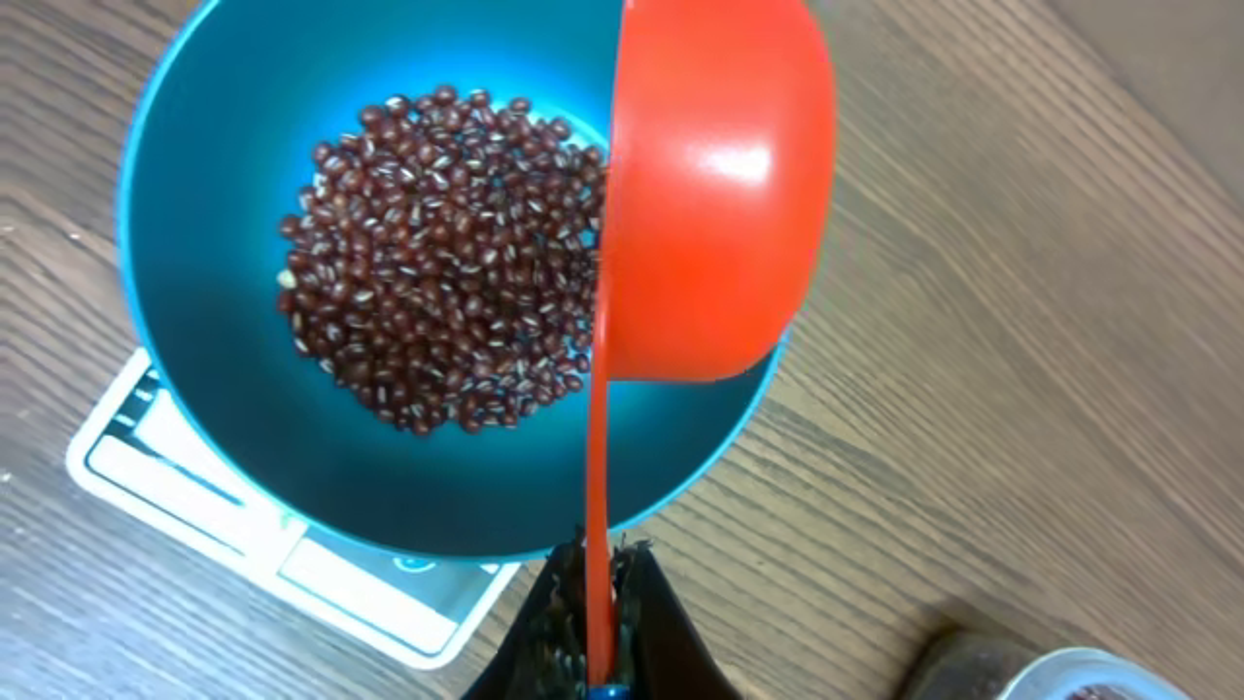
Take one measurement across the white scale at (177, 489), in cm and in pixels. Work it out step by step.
True span ≈ 15.2 cm
Opposite edges: (94, 409), (479, 625)
Apparent span = sqrt((479 - 94)^2 + (625 - 409)^2) = 441 px
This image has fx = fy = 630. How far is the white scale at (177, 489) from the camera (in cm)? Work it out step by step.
Distance = focal length * true span / apparent span = 630 * 15.2 / 441 = 21.7 cm
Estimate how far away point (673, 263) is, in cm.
9.3
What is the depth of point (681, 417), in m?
0.192
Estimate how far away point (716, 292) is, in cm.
9.4
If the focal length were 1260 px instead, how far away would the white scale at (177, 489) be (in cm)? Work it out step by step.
Distance = focal length * true span / apparent span = 1260 * 15.2 / 441 = 43.4 cm
